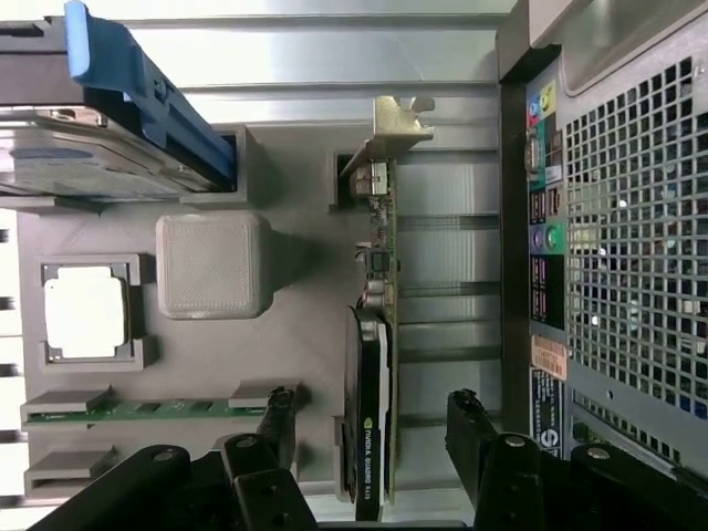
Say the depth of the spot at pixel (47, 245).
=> Depth: 247 mm.
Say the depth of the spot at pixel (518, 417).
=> Depth: 250 mm.
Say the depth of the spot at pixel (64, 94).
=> Depth: 101 mm.
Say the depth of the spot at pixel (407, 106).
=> Depth: 134 mm.
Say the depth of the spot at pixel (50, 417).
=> Depth: 229 mm.
